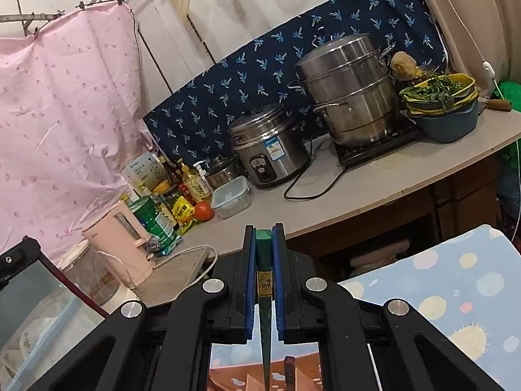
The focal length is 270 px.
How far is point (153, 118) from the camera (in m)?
1.253
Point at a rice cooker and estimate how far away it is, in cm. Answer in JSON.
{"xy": [266, 141], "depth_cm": 90.1}
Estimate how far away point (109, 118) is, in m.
1.023
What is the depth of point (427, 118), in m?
0.609
